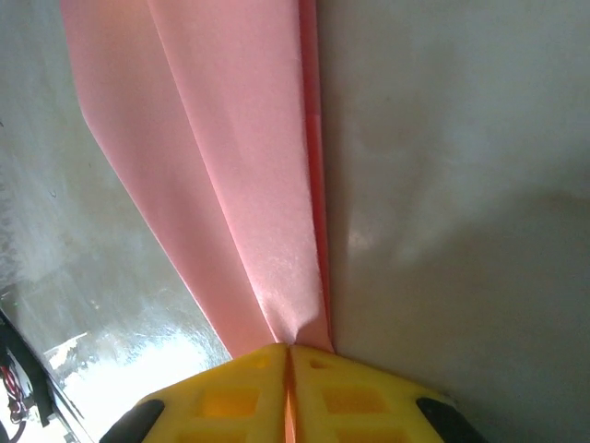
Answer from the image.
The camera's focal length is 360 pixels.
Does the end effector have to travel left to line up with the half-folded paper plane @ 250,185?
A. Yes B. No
A
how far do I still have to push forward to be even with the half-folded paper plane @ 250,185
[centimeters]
0.8 cm
